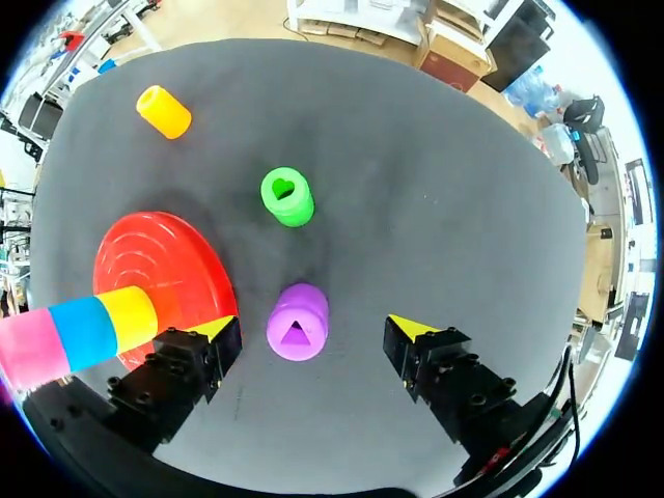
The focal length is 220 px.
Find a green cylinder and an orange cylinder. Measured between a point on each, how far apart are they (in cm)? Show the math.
Green cylinder: at (284, 187), depth: about 11.7 cm
Orange cylinder: at (158, 106), depth: about 11.6 cm
Gap in the image plane: about 14.0 cm
Depth gap = 11.7 - 11.6 = 0.1 cm
Straight-line distance = sqrt(gap in the image plane^2 + depth gap^2) = sqrt(14.0^2 + 0.1^2) = 14.0 cm
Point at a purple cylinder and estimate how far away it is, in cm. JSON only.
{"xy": [298, 319], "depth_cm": 10.6}
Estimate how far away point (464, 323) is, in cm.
15.4
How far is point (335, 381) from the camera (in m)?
0.154
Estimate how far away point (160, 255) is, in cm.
13.2
